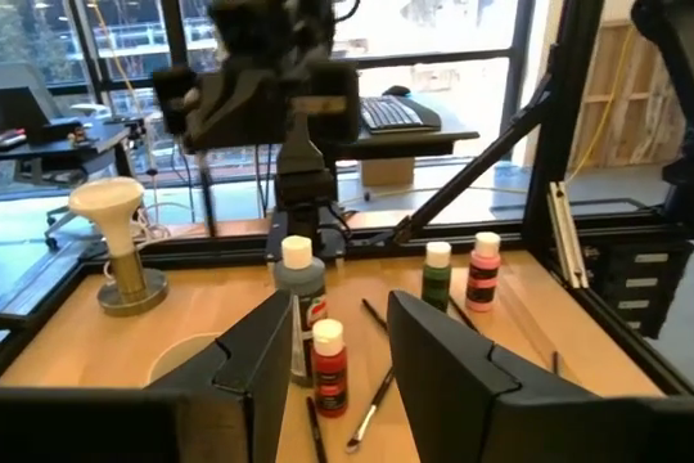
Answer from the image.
Along the tool's pointing axis, how far past the tip is the white cap at pixel (327, 329)? Round it. 22 centimeters or so.
Camera distance of the red-labelled bottle at pixel (329, 359)? Round it. Close to 37 centimeters.
